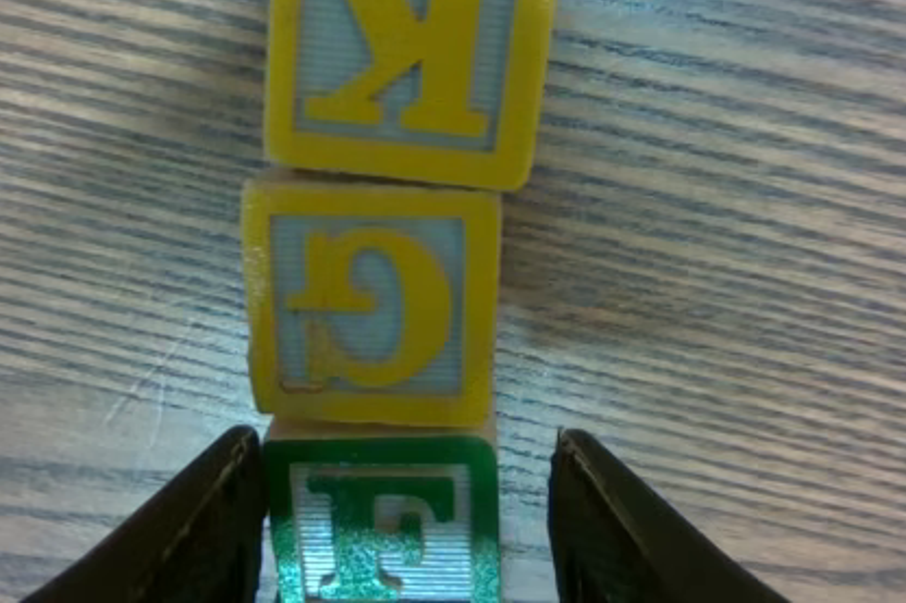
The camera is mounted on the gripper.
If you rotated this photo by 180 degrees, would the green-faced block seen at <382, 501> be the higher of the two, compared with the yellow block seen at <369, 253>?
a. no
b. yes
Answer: b
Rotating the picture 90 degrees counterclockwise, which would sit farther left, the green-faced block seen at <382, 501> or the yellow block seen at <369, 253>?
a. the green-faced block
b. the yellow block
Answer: b
